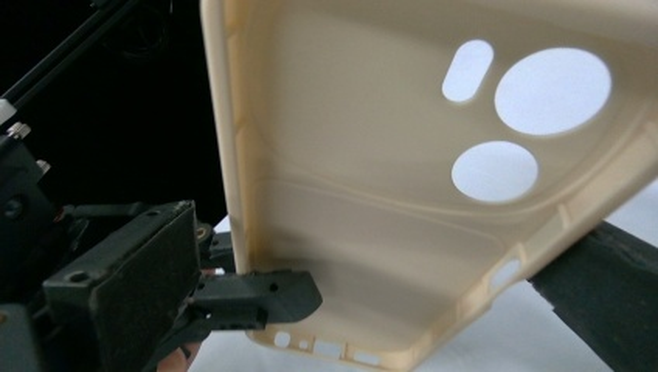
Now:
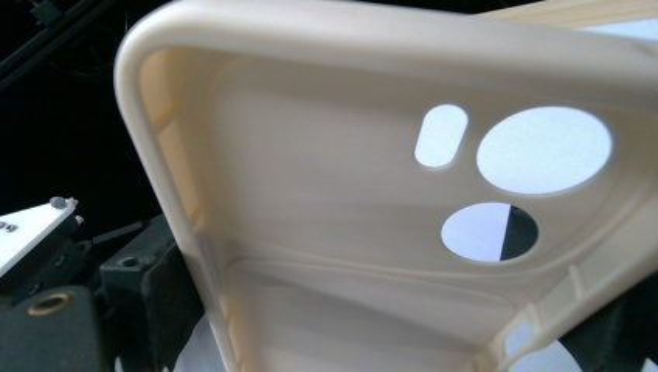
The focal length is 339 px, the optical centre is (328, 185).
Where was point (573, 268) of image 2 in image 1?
moved
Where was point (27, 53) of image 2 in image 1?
[82, 35]
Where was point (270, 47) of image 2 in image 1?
out of view
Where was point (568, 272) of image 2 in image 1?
moved
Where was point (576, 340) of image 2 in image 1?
on the gripper
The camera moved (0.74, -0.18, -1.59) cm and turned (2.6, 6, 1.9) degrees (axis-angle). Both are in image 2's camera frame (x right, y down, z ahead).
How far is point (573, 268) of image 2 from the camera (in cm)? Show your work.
In image 1: it moved, so can't triangulate
Depth by eye: about 6.9 cm
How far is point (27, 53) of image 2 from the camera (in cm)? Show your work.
In image 1: (82, 35)
Lens distortion: small
Corrected for the turn = (82, 35) rotated by (-2.6, -6, -1.9) degrees = (24, 50)
Disparity in x = 24 - 27 = -3 px, too small to triangulate
Depth by eye: about 67.9 cm
